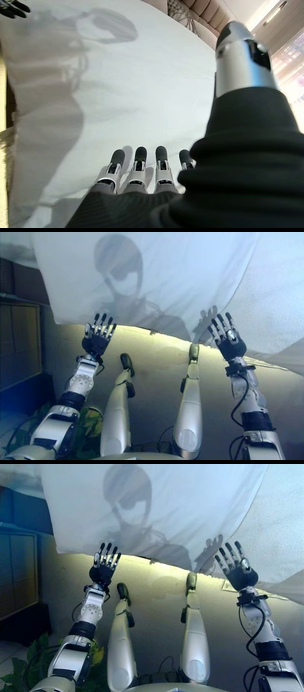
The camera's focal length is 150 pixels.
<question>At what distance from the camera does the spot at pixel x=105, y=70 appear?
[A] 1.0 feet
[B] 0.5 feet</question>
<answer>[A] 1.0 feet</answer>
<question>Estimate the distance between the camera and the spot at pixel x=295, y=107.
[A] 1.2 feet
[B] 8.6 feet
[C] 2.3 feet
[D] 4.5 feet</question>
<answer>[B] 8.6 feet</answer>
<question>Please estimate how far the spot at pixel x=105, y=70 lies from the spot at pixel x=295, y=107.
[A] 7.2 feet
[B] 11.6 feet</question>
<answer>[B] 11.6 feet</answer>
